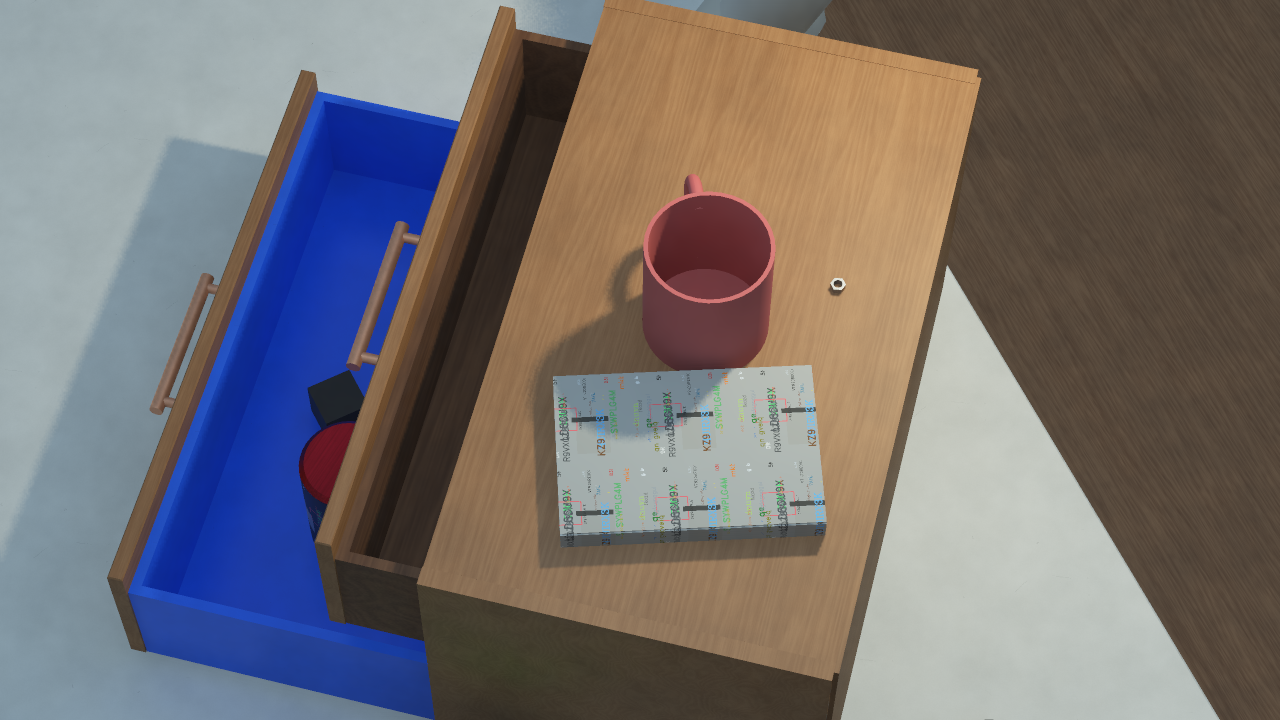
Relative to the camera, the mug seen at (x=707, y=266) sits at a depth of 2.1 m.
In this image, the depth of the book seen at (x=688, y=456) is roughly 2.0 m.
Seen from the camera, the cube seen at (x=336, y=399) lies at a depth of 2.3 m.
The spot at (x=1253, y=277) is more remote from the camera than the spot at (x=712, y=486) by 1.3 m.
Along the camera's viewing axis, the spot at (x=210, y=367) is 2.3 m out.
